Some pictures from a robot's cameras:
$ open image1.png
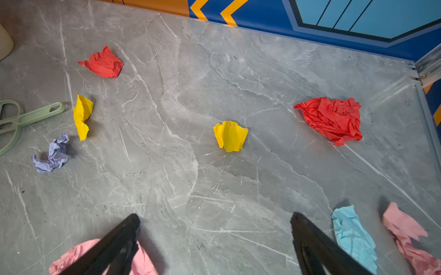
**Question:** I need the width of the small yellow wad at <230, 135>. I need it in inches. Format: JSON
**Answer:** {"value_in": 2.1}

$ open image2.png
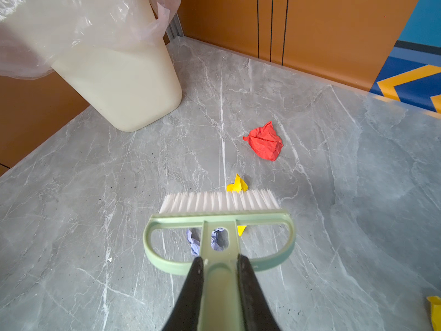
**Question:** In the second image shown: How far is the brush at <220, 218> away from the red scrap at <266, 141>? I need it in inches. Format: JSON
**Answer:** {"value_in": 9.2}

